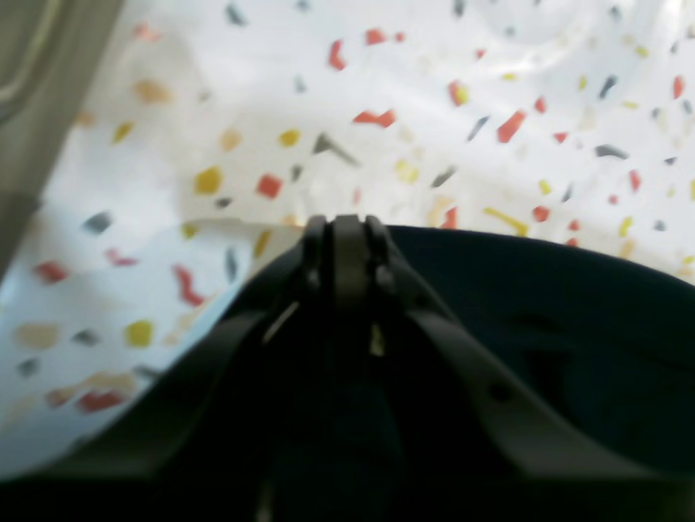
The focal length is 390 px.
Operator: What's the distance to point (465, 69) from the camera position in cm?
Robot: 19.4 cm.
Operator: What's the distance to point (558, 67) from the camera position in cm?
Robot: 20.9 cm.
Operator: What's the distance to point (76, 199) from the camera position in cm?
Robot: 14.9 cm.
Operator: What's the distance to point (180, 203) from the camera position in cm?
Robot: 16.4 cm.
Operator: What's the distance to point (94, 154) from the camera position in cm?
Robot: 15.0 cm.
